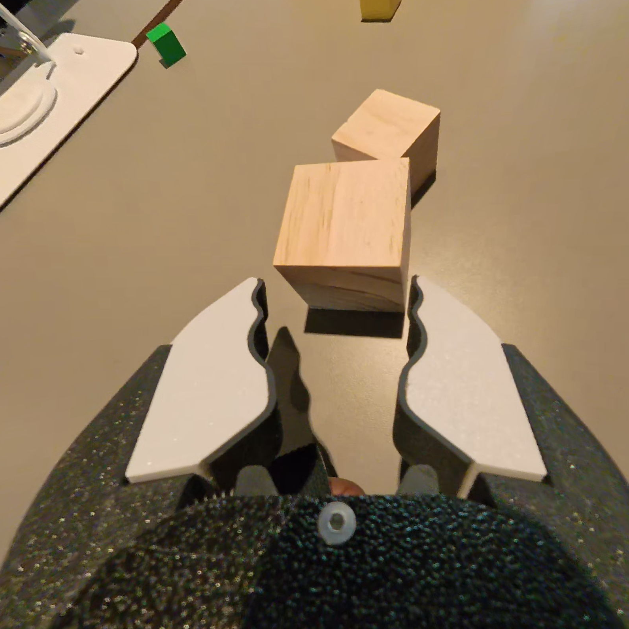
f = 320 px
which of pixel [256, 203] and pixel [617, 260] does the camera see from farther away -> pixel [256, 203]
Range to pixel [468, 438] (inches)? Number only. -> 2.6
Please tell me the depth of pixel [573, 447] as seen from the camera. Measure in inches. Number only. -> 2.4
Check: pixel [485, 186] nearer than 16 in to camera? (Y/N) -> Y
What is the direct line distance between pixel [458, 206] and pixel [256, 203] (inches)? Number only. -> 4.9
